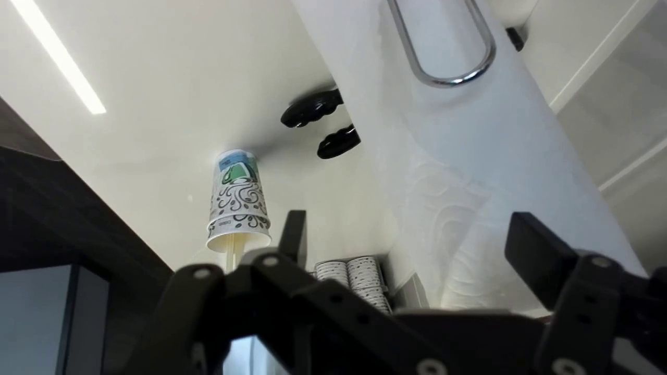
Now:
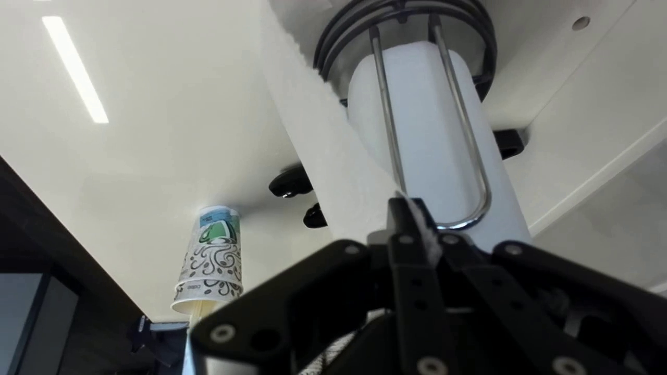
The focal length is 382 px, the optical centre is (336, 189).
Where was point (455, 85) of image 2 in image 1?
out of view
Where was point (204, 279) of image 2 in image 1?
[233, 215]
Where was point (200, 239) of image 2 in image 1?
[223, 181]
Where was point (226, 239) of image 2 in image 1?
[247, 179]
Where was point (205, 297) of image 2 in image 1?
[237, 230]
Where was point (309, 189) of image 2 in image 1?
[320, 116]
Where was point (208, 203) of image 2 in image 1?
[223, 149]
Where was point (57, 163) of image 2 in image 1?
[78, 121]
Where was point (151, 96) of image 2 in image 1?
[159, 35]
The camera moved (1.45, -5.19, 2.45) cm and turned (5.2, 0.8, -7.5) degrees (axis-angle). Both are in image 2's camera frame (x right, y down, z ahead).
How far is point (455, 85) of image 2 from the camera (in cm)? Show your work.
In image 1: out of view, so can't triangulate
Estimated depth ≈ 22.9 cm
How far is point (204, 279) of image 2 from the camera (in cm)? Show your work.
In image 1: (233, 215)
Lens distortion: small
With the camera's turn undone = (233, 215) rotated by (-5.2, -0.8, 7.5) degrees = (222, 236)
Disparity in y = 236 - 279 = -43 px
Pixels from centre = 236 - 189 = 47 px
Depth = (focal length * move down - pixels from centre * move ahead) / disparity = (382 * (-5.19) - 47 * 2.45) / (-43) = (-1982.58 - 115.15) / (-43) = -2097.73 / (-43) = 48.8 cm
